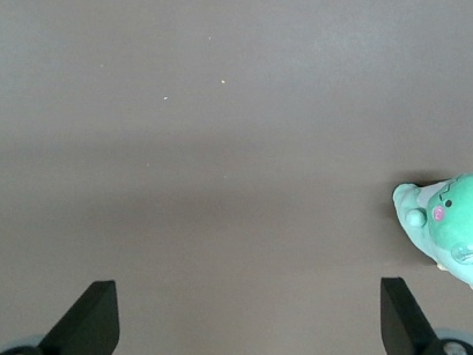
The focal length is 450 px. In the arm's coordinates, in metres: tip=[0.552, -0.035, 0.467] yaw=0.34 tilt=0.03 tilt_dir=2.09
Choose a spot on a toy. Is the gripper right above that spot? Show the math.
Toy: at (463, 220)
Spot straight below the gripper: (270, 138)
Offset right in the picture ≈ 0.207 m
Offset up in the picture ≈ -0.071 m
Picture right, in the arm's axes = (cos(yaw), sin(yaw)) = (cos(0.34), sin(0.34)) = (0.943, 0.333)
Picture up, in the arm's axes = (-sin(yaw), cos(yaw)) = (-0.333, 0.943)
Move = offset right × picture right + offset up × picture up = 0.207 × (0.943, 0.333) + (-0.071) × (-0.333, 0.943) = (0.219, 0.002) m
Target = tip + move = (0.552, -0.035) + (0.219, 0.002) = (0.771, -0.033) m
Length of the move = √(0.219² + 0.002²) = 0.219 m
Lined up (within 0.02 m)? 0.219 ≥ 0.02, so no
